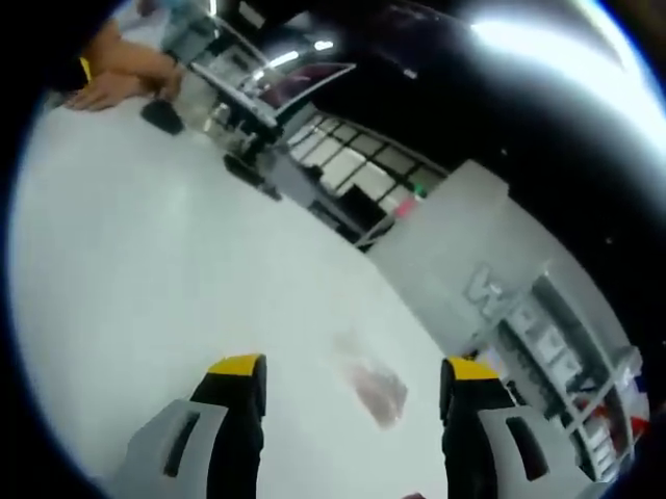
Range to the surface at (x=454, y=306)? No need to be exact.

Estimated at 115 inches.

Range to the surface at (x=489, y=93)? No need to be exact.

Estimated at 73 inches.

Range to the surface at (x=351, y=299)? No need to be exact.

Estimated at 17 inches.

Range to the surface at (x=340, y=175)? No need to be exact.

Estimated at 186 inches.

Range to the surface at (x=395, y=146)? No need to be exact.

Estimated at 171 inches.

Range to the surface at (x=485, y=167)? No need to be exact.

Estimated at 118 inches.

